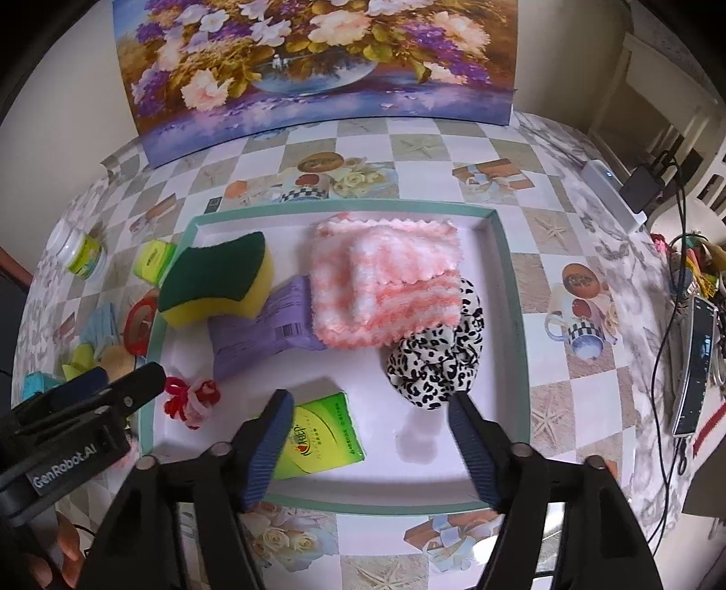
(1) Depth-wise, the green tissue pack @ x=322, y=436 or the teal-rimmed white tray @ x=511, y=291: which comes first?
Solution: green tissue pack
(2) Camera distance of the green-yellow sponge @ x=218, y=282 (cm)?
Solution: 18.6
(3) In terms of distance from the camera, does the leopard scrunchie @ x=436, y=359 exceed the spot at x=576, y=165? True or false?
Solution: False.
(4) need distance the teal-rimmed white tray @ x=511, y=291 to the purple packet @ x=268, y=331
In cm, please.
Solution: 18.3
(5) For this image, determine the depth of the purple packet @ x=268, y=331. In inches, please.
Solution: 7.4
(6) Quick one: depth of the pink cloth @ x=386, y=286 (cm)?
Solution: 17.7
